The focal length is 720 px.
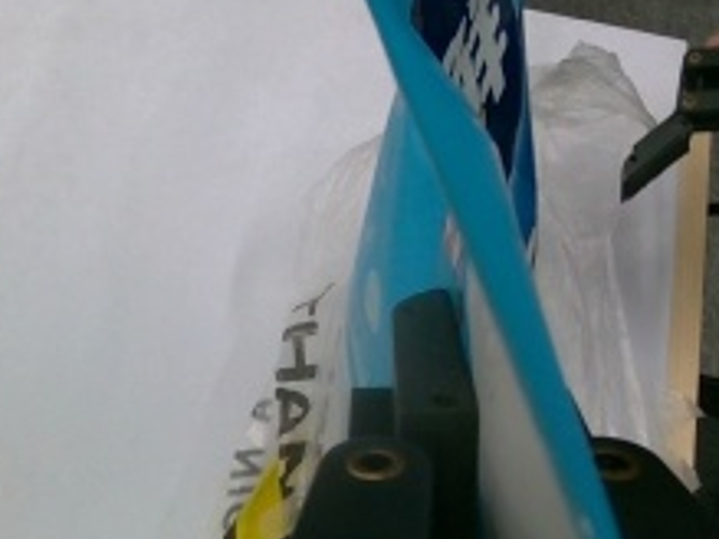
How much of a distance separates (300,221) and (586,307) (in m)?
0.167

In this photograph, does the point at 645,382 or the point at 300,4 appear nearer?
the point at 645,382

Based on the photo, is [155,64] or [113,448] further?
[155,64]

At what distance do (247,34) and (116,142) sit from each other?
11.4 cm

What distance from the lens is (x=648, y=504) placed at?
65 millimetres

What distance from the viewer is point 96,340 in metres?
0.377

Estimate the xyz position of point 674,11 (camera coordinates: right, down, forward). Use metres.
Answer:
(0.628, -0.513, 1.415)

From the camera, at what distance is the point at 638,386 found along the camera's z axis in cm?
37.7

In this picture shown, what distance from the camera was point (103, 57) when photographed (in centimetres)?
46.4

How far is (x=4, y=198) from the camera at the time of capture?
0.415 meters

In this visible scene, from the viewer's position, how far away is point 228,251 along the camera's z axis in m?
0.404

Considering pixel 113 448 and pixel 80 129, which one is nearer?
pixel 113 448

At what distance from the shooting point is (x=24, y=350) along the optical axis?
37.4cm

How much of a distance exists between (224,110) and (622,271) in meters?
0.258

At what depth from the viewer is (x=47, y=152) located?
1.412ft

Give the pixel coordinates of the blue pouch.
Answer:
[461,221]

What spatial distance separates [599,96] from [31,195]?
1.032ft

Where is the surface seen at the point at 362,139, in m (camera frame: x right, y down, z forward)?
(0.002, -0.079, 0.443)
